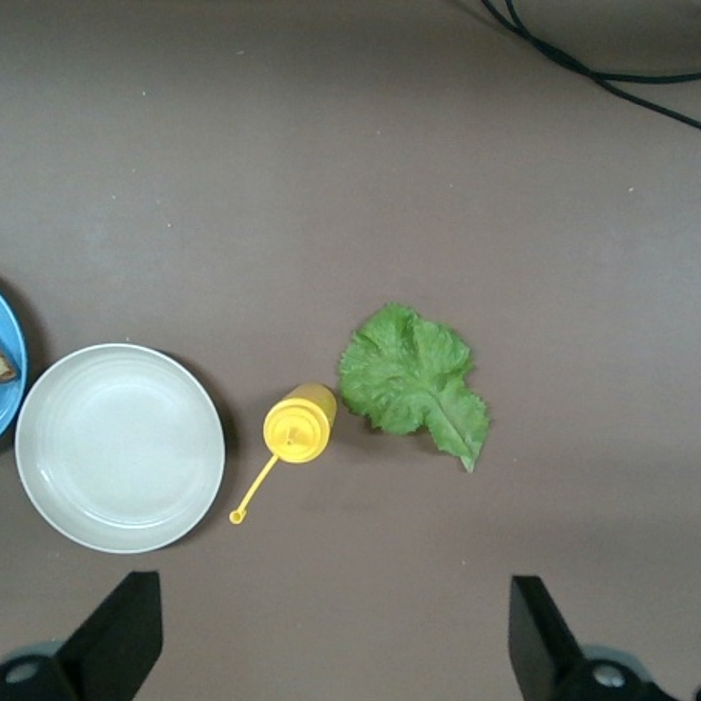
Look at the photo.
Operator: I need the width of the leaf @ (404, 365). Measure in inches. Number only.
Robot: 5.6
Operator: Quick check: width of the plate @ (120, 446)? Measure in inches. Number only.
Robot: 7.7
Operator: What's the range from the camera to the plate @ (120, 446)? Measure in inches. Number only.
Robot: 22.5
